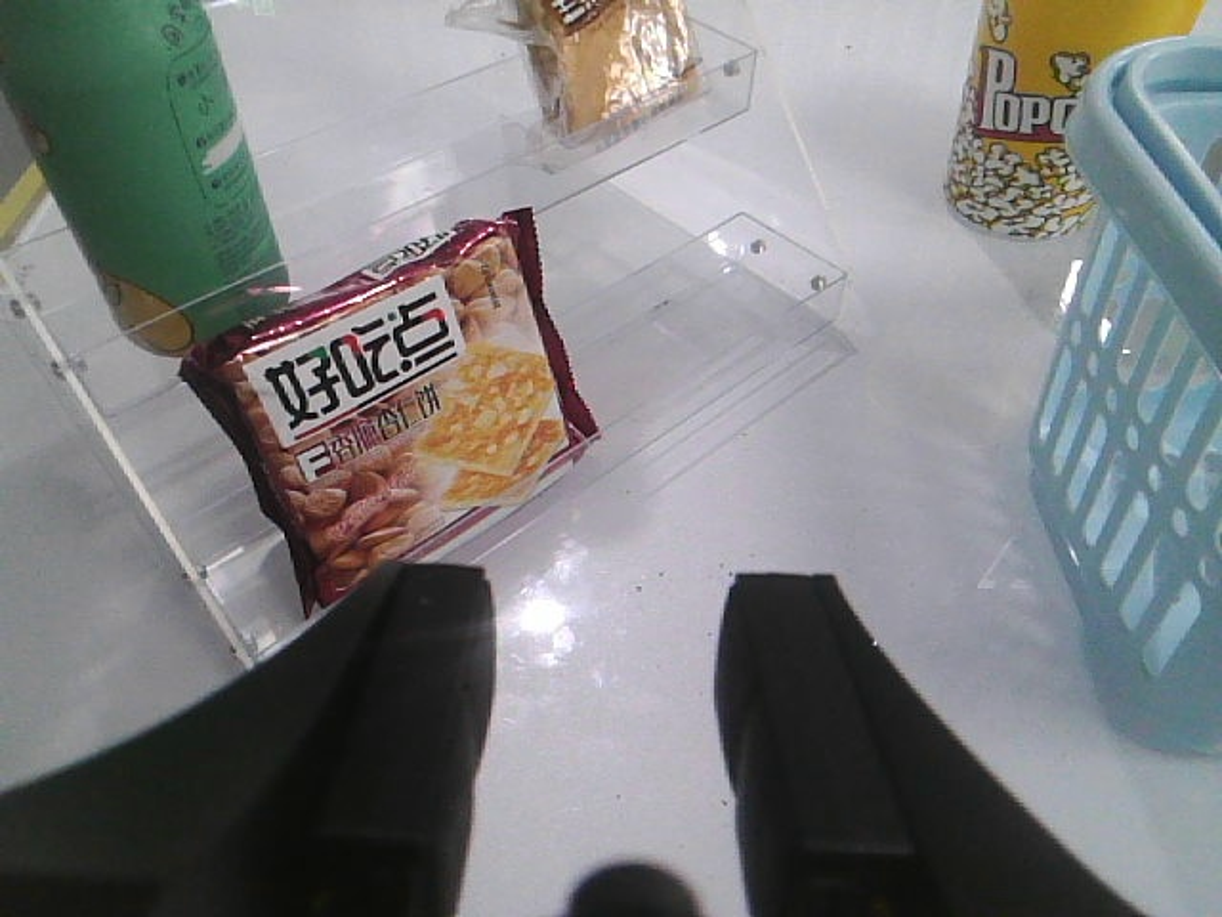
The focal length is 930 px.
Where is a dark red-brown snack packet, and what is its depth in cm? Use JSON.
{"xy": [401, 405], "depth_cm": 36.2}
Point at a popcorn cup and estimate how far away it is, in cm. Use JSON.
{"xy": [1016, 186], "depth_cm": 55.2}
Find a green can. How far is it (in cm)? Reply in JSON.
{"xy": [117, 85], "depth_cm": 28.4}
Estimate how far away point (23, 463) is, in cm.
45.9
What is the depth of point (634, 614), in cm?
39.7
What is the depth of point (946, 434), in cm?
46.8
